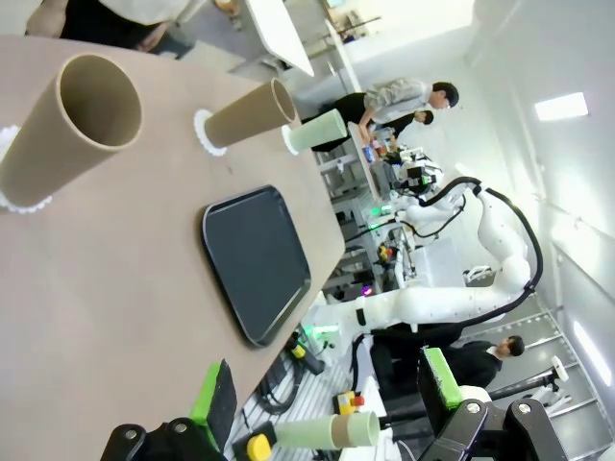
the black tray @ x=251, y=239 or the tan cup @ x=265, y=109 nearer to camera the tan cup
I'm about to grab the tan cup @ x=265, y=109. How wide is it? about 7.4 centimetres
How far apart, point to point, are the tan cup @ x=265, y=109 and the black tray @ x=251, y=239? about 24.7 centimetres
